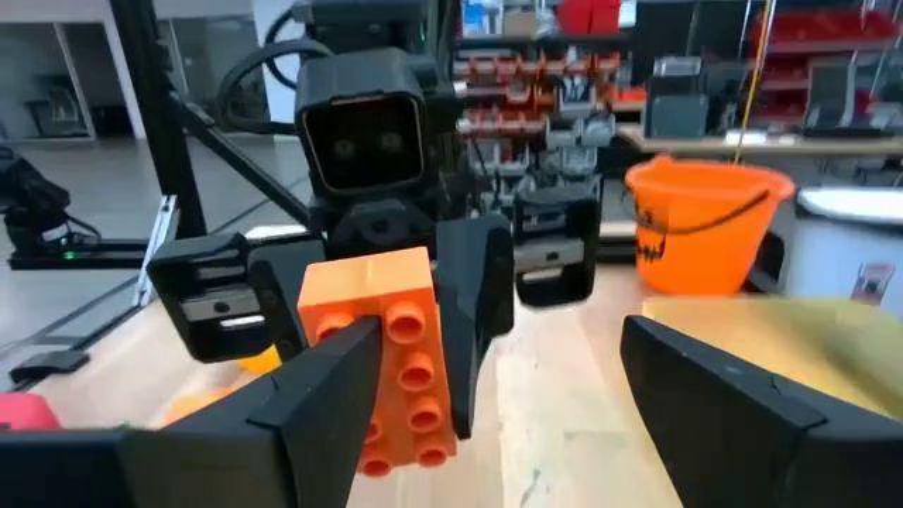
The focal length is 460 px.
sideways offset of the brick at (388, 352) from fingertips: 0.027 m left
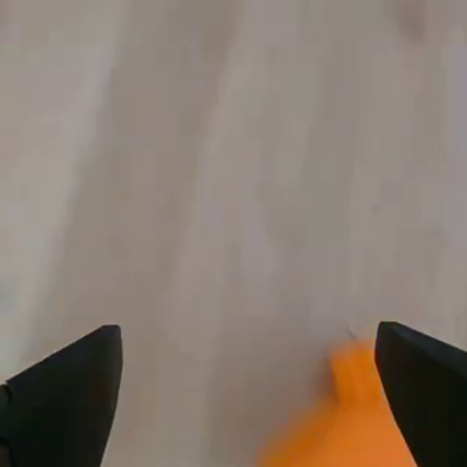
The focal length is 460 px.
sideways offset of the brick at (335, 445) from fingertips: 0.042 m right
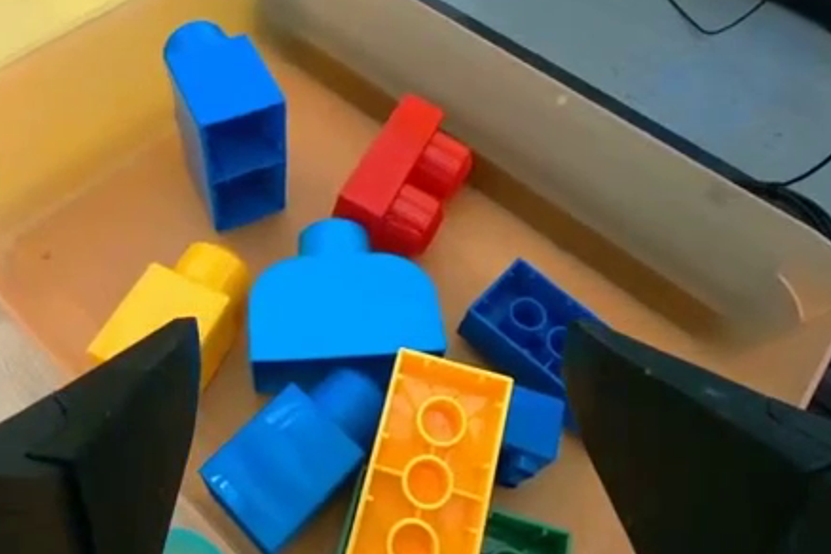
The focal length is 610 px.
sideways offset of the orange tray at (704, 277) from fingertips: 0.127 m right
